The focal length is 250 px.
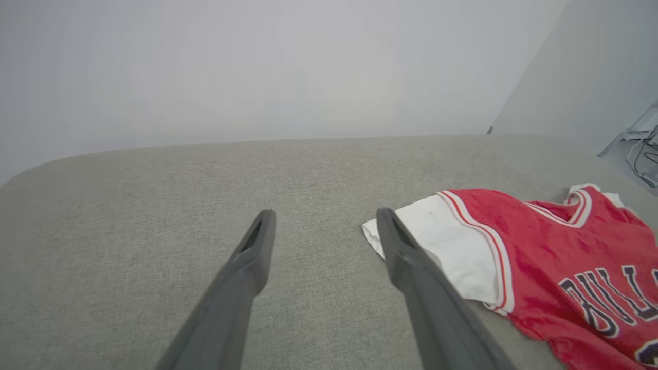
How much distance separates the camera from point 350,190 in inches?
12.59

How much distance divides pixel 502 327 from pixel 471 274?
0.05 meters

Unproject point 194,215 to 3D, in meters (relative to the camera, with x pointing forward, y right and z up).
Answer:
(0.264, -0.142, -0.020)

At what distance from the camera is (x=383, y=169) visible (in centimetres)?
36.5

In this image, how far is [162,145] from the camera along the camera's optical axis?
18.91 inches

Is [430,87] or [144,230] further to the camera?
[430,87]

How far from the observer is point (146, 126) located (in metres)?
0.45

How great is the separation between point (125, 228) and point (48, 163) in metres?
0.22

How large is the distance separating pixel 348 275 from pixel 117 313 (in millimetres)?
191

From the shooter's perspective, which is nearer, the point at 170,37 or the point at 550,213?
the point at 550,213

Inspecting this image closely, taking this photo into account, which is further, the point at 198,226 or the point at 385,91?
the point at 385,91

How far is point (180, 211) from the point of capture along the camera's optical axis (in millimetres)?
267

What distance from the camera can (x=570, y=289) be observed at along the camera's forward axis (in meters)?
0.23

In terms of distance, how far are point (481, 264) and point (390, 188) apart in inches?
5.37

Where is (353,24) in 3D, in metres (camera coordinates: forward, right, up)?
(0.440, 0.045, 0.307)

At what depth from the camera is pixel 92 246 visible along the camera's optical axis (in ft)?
0.75

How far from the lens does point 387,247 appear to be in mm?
90

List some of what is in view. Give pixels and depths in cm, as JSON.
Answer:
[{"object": "garment", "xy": [555, 246], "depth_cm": 26.5}]
